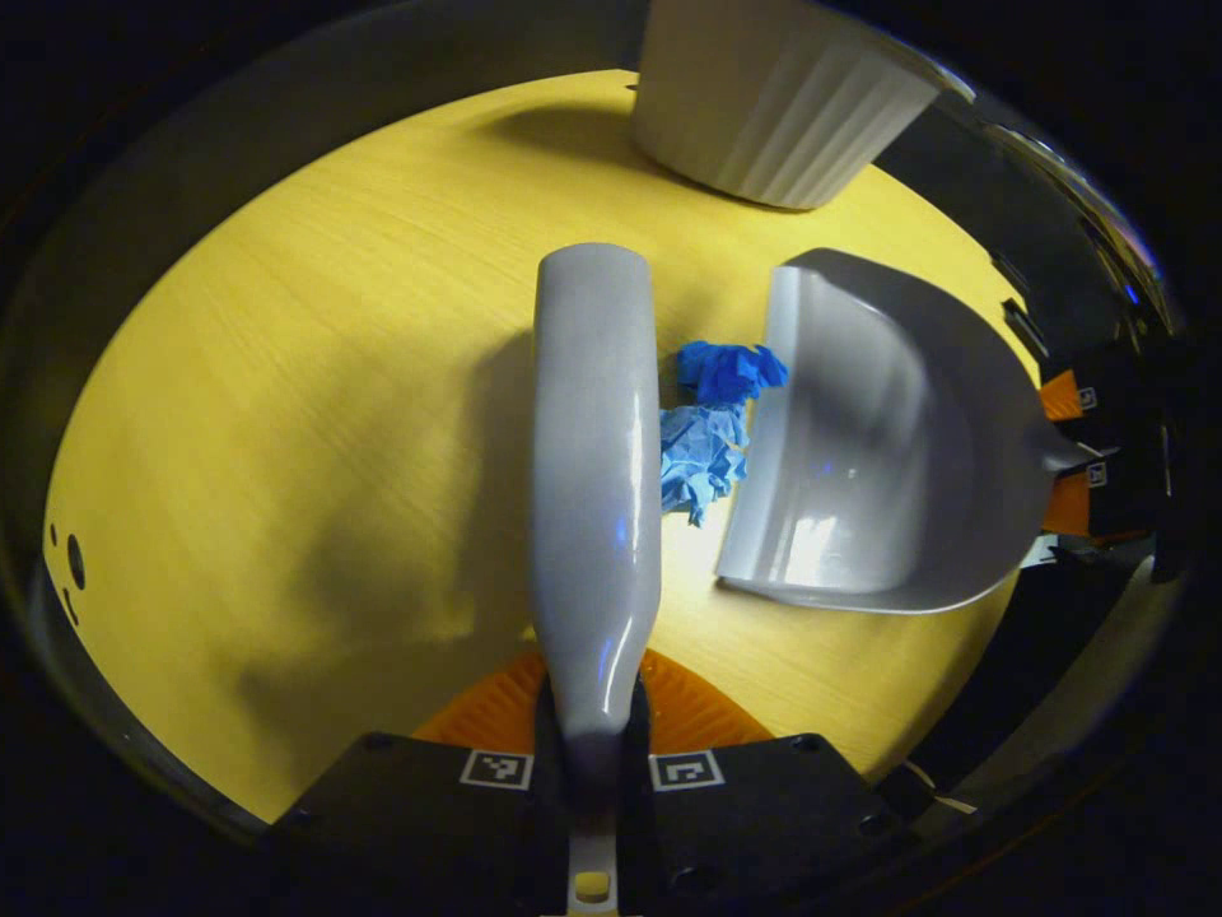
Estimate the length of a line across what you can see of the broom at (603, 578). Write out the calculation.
Physical size ≈ 3.0 cm
Edges: (531, 578), (661, 578)
Size in pixels = 661 − 531 = 130 px
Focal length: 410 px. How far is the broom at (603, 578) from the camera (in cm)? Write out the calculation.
Distance from the camera = focal length × physical size ÷ size in pixels = 410 × 3.0 ÷ 130 = 9.5 cm
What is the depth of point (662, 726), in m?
0.080
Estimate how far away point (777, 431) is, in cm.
18.3
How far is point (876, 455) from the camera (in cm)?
18.7
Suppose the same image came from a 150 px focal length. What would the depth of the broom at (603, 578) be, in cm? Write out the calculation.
Distance from the camera = focal length × physical size ÷ size in pixels = 150 × 3.0 ÷ 130 = 3.5 cm
